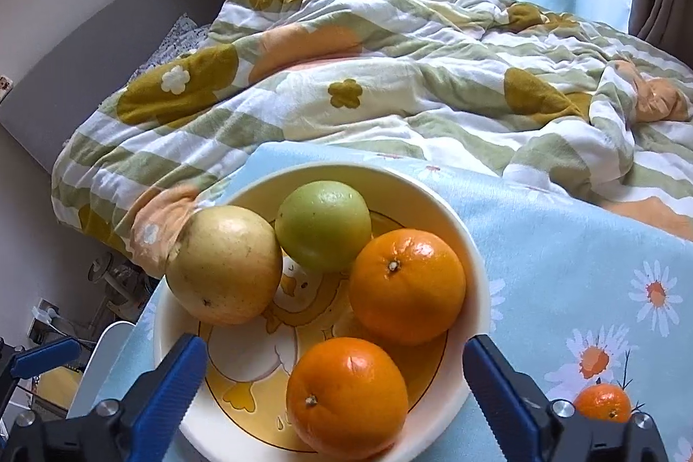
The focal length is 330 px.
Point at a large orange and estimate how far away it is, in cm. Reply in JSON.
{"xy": [407, 280], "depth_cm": 14.2}
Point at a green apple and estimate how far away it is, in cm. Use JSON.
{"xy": [323, 226], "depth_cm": 17.5}
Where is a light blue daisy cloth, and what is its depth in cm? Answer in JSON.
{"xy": [598, 294], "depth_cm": 15.6}
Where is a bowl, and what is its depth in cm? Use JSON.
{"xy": [237, 423], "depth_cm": 17.1}
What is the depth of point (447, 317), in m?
0.145
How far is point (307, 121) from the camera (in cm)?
58.6
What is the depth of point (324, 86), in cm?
57.9
